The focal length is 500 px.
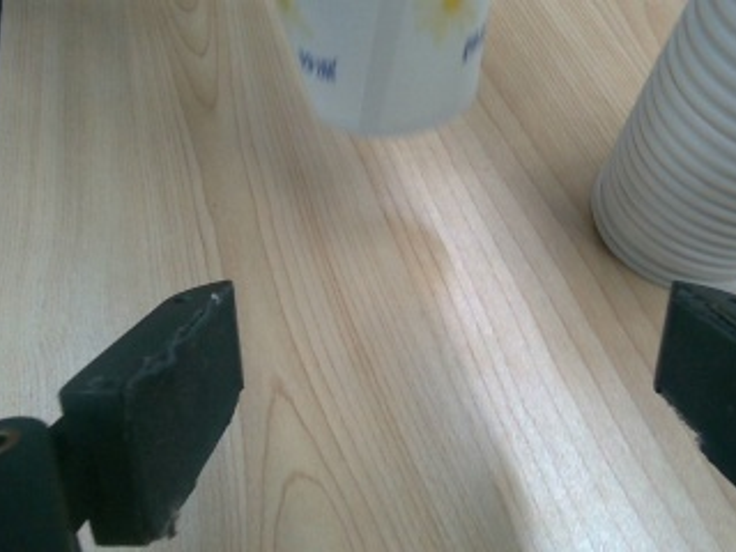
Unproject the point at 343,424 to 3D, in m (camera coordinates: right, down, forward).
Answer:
(-0.008, 0.048, 0.163)

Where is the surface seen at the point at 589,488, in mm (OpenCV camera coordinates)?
(68, 65, 148)

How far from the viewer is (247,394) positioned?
0.561 feet

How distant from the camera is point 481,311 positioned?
0.178 meters

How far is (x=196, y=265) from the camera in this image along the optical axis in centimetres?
19.8

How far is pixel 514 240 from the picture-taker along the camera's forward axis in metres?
0.192

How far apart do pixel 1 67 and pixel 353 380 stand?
0.808 ft

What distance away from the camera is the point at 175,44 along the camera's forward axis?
264 millimetres

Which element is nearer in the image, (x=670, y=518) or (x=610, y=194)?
(x=670, y=518)

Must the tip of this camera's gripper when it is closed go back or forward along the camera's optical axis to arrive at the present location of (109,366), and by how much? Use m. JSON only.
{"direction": "back", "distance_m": 0.043}

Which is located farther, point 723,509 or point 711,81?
point 723,509

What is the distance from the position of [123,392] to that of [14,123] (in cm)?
24.1

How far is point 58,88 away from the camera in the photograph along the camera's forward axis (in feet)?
0.832

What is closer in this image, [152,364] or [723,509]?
[152,364]

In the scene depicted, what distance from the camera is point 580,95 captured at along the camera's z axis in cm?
22.7

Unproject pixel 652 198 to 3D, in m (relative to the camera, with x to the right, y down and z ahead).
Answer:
(0.093, -0.025, 0.156)

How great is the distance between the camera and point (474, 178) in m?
0.208

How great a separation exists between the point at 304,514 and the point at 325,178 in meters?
0.129

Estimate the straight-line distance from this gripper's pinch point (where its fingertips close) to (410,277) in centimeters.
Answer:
7.6

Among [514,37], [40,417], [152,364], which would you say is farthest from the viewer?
[514,37]

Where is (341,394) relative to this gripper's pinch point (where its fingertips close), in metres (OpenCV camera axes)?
(-0.026, 0.033, 0.057)

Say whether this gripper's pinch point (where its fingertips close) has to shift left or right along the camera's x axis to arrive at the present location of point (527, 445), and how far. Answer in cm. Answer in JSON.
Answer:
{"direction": "right", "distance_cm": 3.4}

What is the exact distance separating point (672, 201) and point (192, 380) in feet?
0.480

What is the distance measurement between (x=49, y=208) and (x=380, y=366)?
156 millimetres

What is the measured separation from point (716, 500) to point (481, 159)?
0.148 m

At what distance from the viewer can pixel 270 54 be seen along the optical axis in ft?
0.840

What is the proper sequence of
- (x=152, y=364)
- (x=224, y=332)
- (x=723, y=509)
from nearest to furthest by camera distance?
(x=152, y=364)
(x=224, y=332)
(x=723, y=509)
